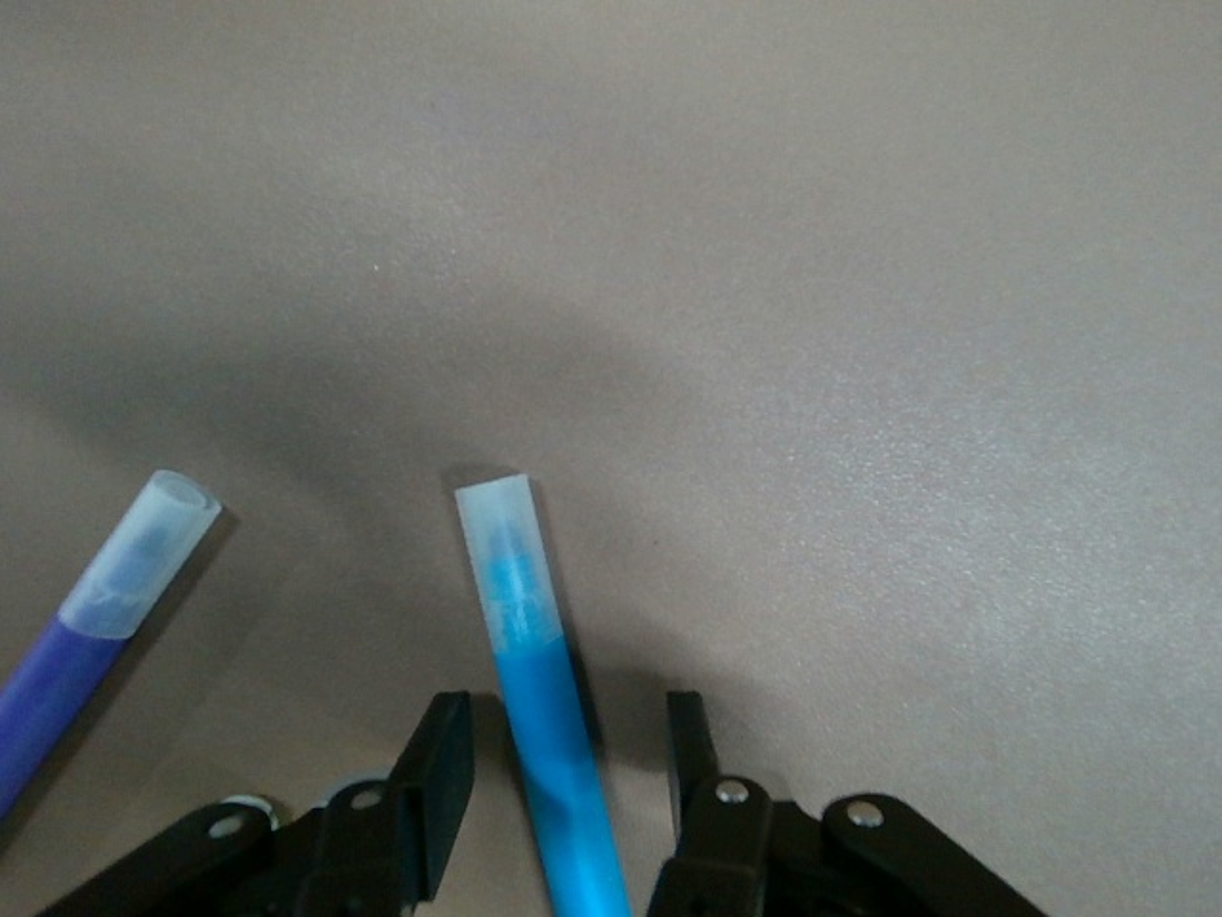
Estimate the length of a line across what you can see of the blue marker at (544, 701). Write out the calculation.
Physical span: about 1.4 cm
Endpoints: (509, 710), (576, 694)
Apparent span = sqrt((576 - 509)^2 + (710 - 694)^2) = 69 px
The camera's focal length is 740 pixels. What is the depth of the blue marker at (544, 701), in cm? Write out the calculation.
Depth = focal length * physical span / apparent span = 740 * 1.4 / 69 = 15.0 cm
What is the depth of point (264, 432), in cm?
16.0
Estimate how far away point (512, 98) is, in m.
0.156
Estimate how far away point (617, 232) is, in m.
0.155
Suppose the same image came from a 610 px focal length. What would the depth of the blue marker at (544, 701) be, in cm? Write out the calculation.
Depth = focal length * physical span / apparent span = 610 * 1.4 / 69 = 12.4 cm
